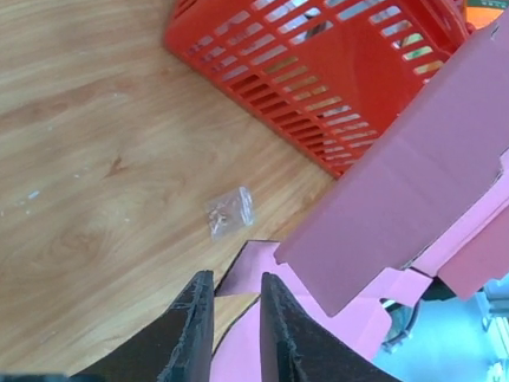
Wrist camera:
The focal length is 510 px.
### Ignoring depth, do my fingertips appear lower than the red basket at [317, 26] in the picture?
yes

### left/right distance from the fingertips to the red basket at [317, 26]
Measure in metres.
right: 0.061 metres

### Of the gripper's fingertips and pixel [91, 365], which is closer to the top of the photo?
the gripper's fingertips

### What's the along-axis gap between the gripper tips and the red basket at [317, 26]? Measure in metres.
about 0.293 metres

